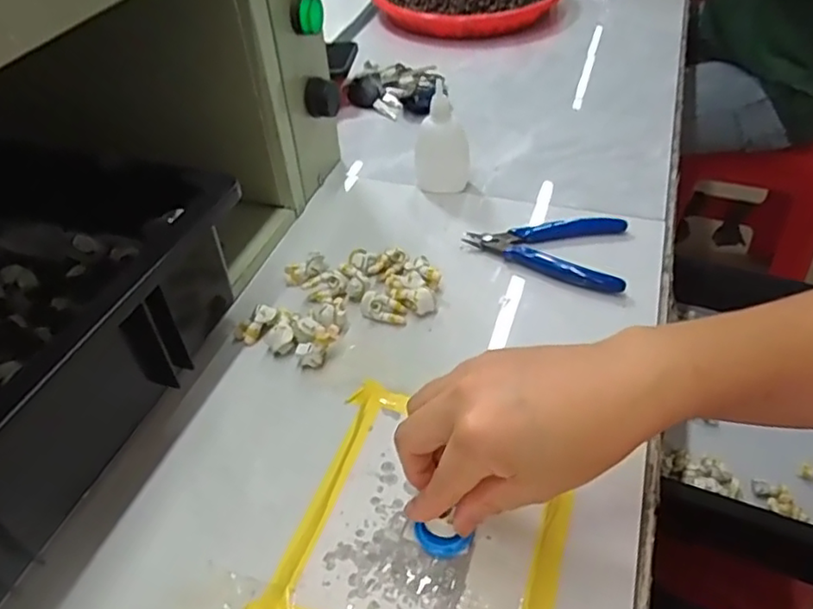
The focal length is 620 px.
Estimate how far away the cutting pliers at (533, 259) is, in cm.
48.7
